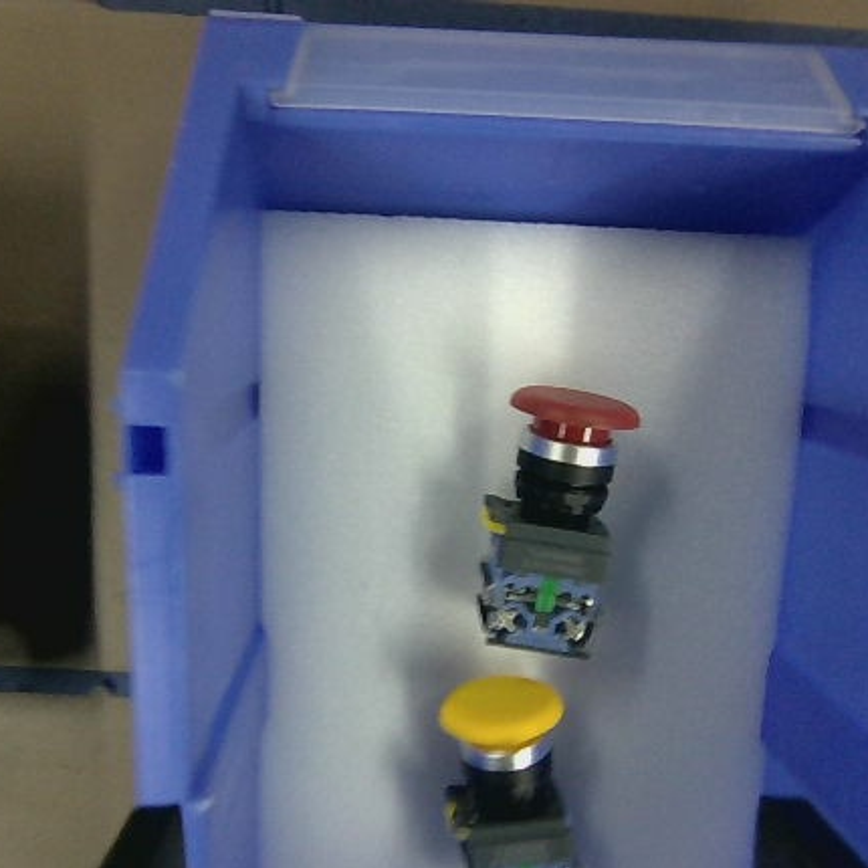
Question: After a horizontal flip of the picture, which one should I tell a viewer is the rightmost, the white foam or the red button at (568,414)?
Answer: The white foam.

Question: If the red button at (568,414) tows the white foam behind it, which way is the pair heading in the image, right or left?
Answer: Right.

